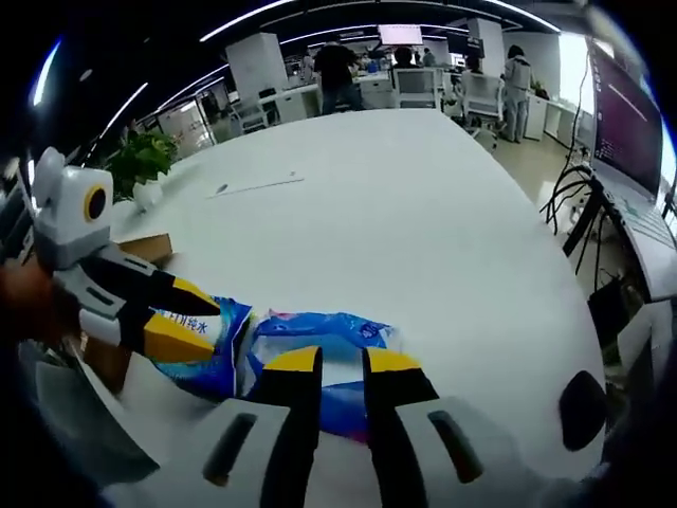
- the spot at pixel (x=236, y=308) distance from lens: 210 millimeters
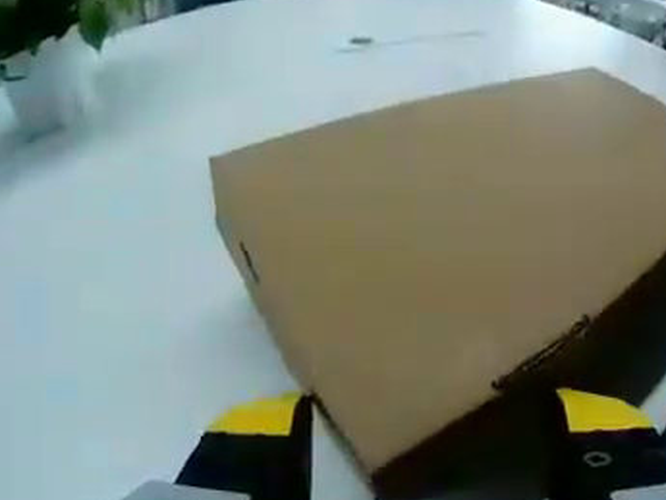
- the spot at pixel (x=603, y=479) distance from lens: 59 millimeters
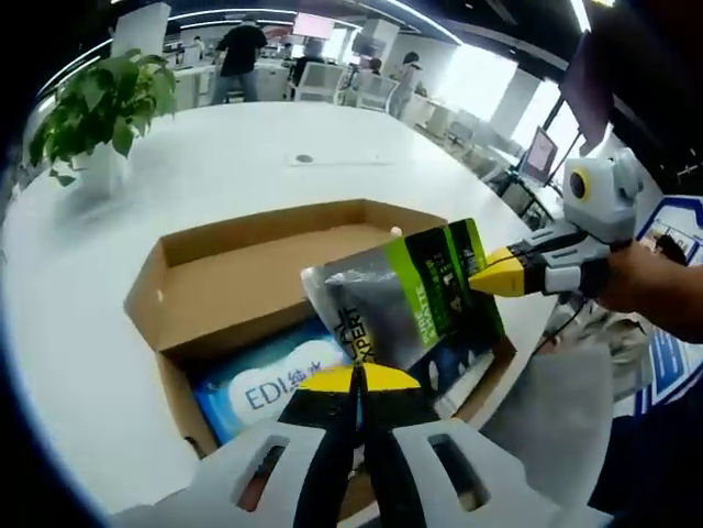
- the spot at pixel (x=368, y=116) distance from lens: 935 millimeters
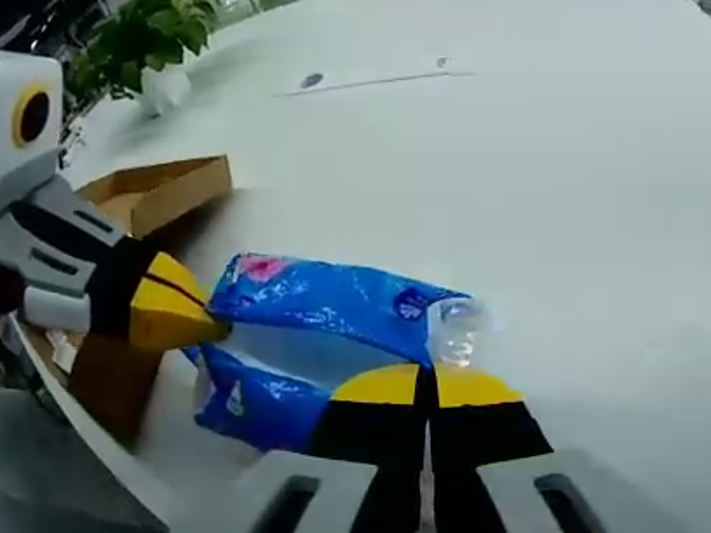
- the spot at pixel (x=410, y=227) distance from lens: 300 millimeters
